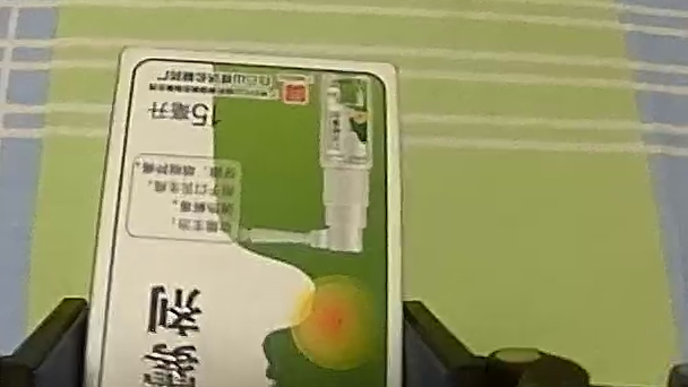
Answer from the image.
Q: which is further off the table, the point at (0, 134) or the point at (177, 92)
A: point at (177, 92)
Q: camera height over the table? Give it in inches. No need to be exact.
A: 7
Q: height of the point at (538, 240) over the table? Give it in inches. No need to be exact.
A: 0
